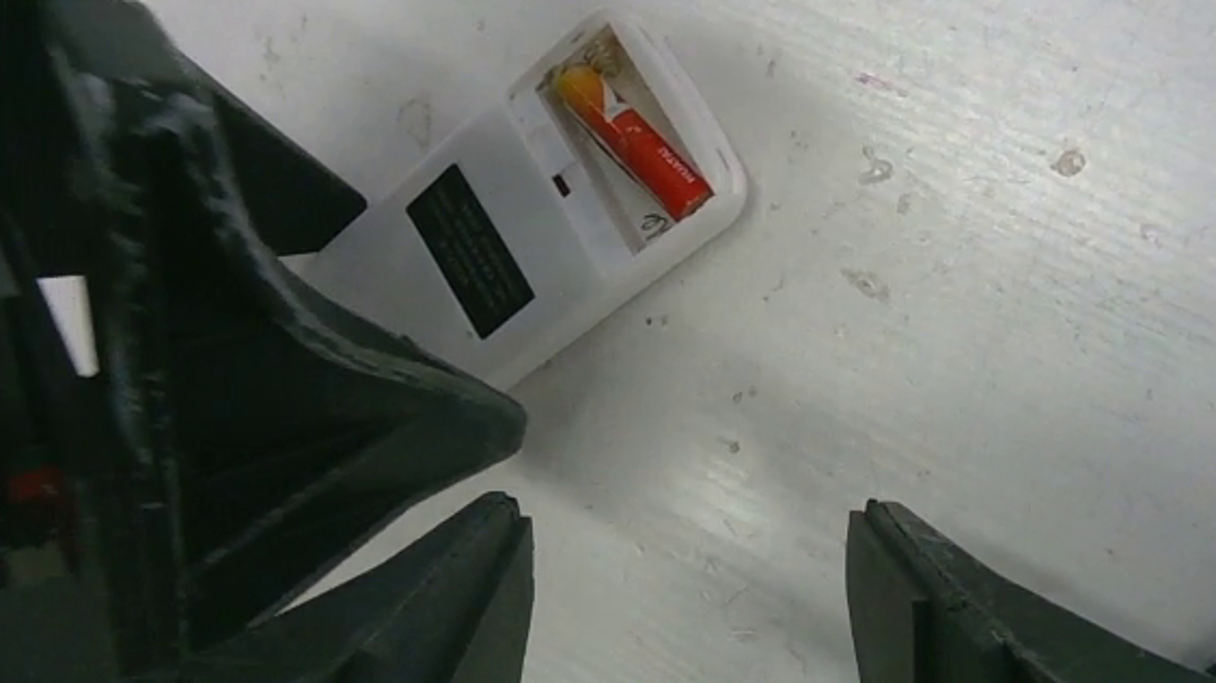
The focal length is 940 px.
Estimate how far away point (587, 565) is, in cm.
22.2
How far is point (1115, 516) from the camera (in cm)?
17.9
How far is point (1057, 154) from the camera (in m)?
0.181
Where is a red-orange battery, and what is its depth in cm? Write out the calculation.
Position in the image: (596, 104)
Edges: (563, 71), (697, 208)
Apparent size = √((697 − 563)² + (208 − 71)²) = 192 px
Actual size ≈ 4.1 cm
Depth = focal length × actual size ÷ apparent size = 940 × 4.1 ÷ 192 = 20.1 cm
